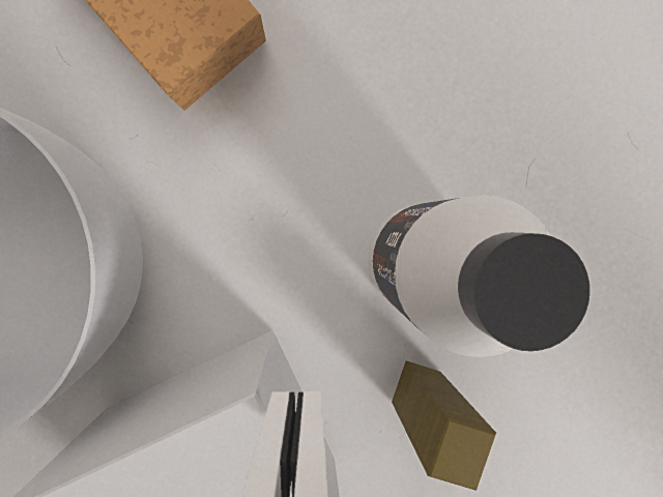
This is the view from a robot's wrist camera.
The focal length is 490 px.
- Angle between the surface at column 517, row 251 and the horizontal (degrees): 0
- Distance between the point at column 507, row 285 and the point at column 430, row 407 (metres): 0.08
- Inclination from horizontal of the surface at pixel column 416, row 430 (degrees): 90
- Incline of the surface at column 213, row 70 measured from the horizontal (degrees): 90
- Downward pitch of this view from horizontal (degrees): 85
